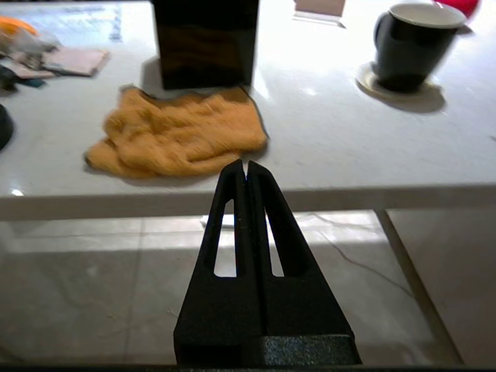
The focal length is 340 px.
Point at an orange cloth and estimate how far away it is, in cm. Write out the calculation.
Location: (182, 136)
Edge pixels: (106, 133), (263, 132)
Span in pixels = √((263 - 106)² + (133 - 132)²) = 157 px
Actual span ≈ 17.8 cm
Distance = focal length × actual span / span in pixels = 340 × 17.8 / 157 = 38.5 cm
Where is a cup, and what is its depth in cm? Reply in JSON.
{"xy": [416, 29], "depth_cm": 41.6}
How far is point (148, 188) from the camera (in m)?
0.340
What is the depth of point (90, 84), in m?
0.504
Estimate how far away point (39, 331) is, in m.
1.222
